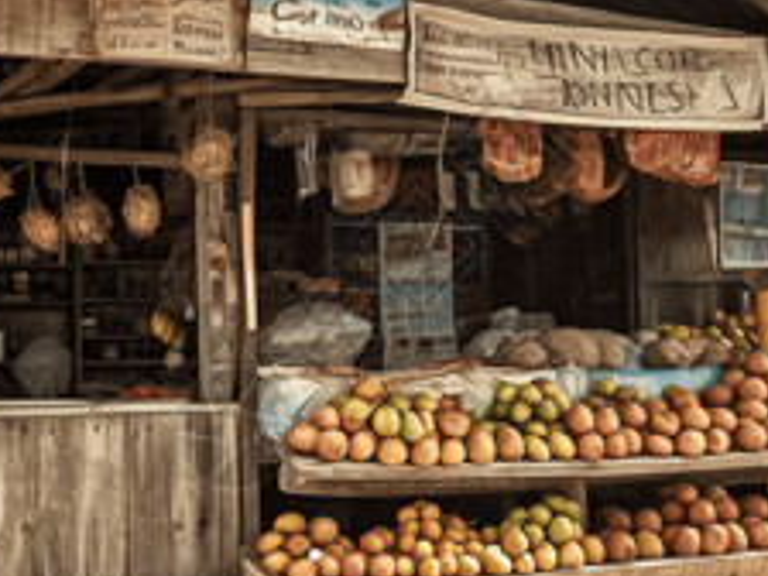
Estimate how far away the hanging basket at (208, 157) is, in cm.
704.7
